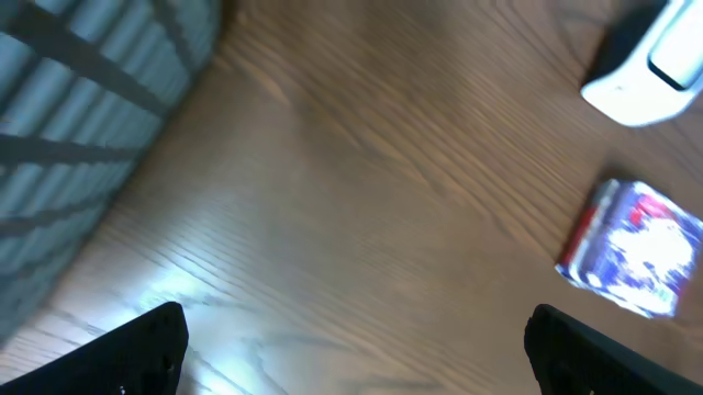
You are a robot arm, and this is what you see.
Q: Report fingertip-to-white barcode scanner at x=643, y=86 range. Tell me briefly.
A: approx 42.5 cm
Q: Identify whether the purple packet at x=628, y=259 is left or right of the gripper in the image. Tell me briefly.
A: Right, I think.
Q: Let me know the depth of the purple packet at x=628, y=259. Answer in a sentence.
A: The camera is 36.5 cm from the purple packet at x=628, y=259.
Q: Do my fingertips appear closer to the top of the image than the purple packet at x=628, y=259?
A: No.
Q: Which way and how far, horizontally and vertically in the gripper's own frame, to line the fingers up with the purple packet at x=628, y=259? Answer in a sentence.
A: To line the gripper up with the purple packet at x=628, y=259 in its own frame, it should move 28.4 cm right and 14.5 cm down.
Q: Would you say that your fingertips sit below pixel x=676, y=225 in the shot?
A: Yes.
